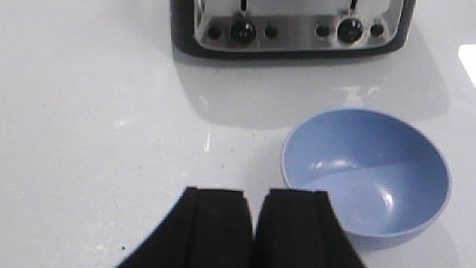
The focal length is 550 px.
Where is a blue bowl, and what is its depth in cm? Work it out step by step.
Pixel: (383, 174)
Edges: (305, 122), (432, 219)
Span in the image = √((432 - 305)² + (219 - 122)²) = 160 px
Physical span ≈ 13.1 cm
Depth = focal length · physical span / span in the image = 550 · 13.1 / 160 = 45.0 cm
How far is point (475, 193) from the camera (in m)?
0.494
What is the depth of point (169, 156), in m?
0.509
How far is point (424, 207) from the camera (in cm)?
43.7
